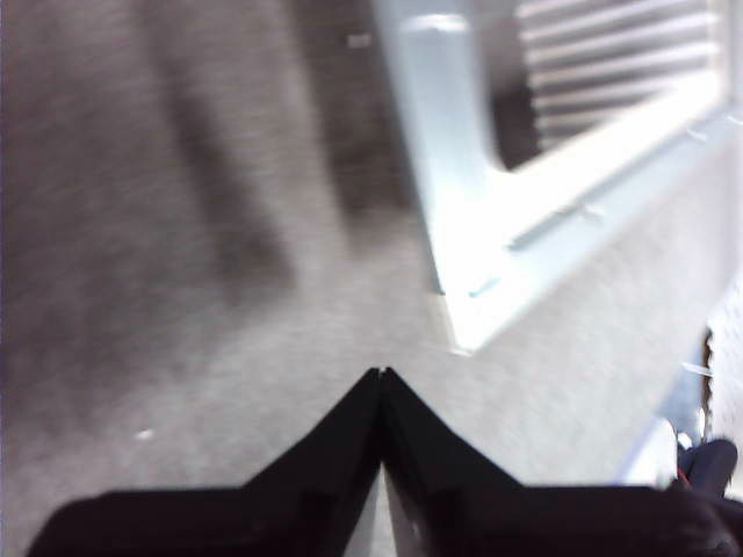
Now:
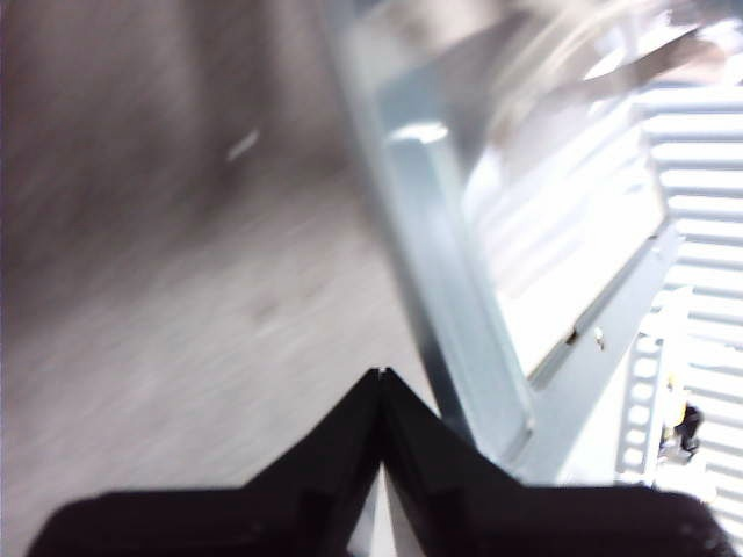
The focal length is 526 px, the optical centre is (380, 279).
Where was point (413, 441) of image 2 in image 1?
on the gripper
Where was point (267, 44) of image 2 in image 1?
out of view
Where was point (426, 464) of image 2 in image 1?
on the gripper
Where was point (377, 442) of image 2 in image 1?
on the gripper
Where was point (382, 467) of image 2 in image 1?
on the gripper
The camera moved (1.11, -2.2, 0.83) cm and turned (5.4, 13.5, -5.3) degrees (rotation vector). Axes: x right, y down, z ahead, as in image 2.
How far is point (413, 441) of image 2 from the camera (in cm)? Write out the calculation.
In image 1: it moves with the camera, so can't triangulate
Estimated depth ~ 9.2 cm
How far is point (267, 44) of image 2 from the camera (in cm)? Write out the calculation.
In image 1: out of view, so can't triangulate
Estimated depth ~ 16.4 cm
